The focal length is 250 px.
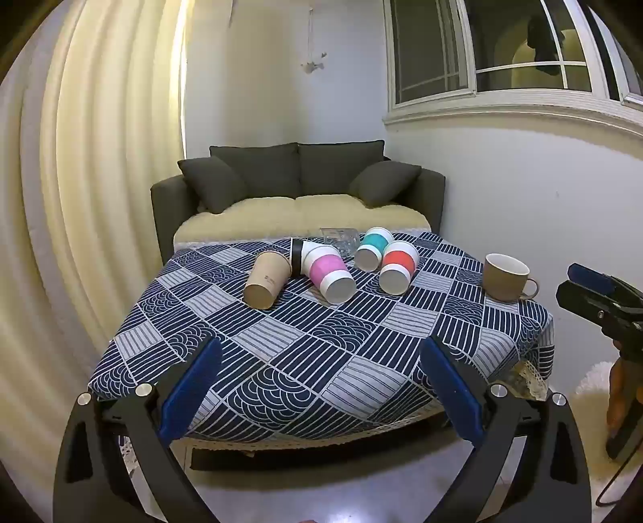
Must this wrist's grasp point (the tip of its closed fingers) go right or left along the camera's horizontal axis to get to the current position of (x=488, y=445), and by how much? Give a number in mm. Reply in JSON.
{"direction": "right", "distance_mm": 45}

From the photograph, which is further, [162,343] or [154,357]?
[162,343]

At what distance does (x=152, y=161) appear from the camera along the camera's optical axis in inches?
41.40

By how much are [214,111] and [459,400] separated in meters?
1.762

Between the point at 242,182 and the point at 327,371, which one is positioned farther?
the point at 242,182

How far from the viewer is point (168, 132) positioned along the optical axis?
3.941 ft

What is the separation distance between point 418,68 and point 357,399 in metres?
1.549

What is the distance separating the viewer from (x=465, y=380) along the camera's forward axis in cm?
7.1

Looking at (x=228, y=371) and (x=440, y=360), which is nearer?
(x=440, y=360)

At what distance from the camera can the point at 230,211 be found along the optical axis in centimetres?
105.1

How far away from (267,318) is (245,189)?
3.557ft

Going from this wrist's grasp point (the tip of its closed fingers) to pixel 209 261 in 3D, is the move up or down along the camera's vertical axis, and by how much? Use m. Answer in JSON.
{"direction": "up", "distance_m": 0.053}

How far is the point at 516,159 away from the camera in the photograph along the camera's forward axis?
1.976 ft

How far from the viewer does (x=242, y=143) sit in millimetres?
1382

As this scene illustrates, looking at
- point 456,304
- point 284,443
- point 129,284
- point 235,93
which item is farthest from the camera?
point 235,93

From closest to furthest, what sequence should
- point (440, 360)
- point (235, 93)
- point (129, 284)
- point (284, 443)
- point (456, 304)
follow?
point (440, 360) < point (284, 443) < point (456, 304) < point (129, 284) < point (235, 93)

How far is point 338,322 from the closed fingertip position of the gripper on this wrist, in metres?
0.233

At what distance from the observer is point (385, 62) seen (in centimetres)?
124.2

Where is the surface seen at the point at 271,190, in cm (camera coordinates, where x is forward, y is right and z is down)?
(135.6, -29.0, -45.2)

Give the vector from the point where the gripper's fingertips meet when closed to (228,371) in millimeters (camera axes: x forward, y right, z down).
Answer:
(131, -112, 87)

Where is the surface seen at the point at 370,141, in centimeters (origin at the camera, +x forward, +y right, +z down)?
(137.8, 30.0, -79.1)

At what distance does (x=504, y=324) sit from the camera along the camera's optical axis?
0.322 metres

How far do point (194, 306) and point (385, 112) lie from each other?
1685 millimetres

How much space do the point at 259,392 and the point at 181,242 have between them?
85.1cm

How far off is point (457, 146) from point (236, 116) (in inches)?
51.10

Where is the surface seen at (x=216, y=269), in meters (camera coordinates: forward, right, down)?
(0.514, -0.234, 0.002)

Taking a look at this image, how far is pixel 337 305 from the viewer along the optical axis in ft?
1.318
